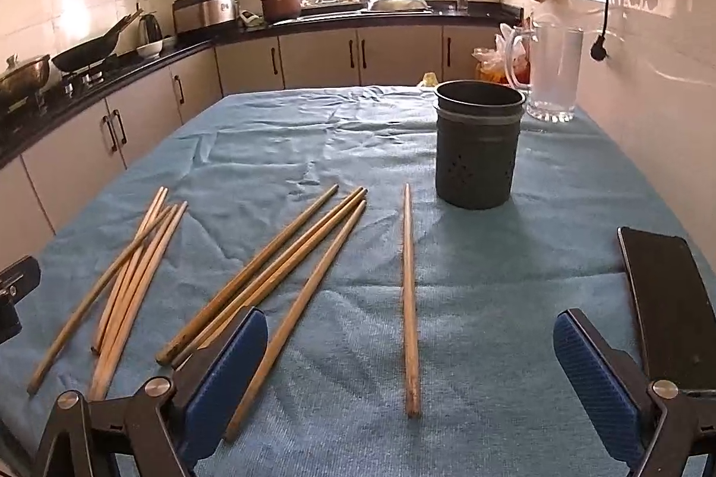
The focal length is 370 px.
Prompt: Please identify which of the chopstick at (216, 304) and the black phone at (682, 344) is nearest the camera. Tell me briefly.
Response: the black phone

Prompt: Width across the dark holder cup, please. In m, please. Tell me briefly.
Response: About 0.070 meters, judging by the image.

Prompt: How far is the blue cloth from me, looking through this camera, in m? Tell me briefly.
Response: Maybe 0.140 meters.

Prompt: What's the distance from my viewpoint to the dark holder cup, in m? Answer in a sentence.
Response: I'd estimate 0.280 meters.

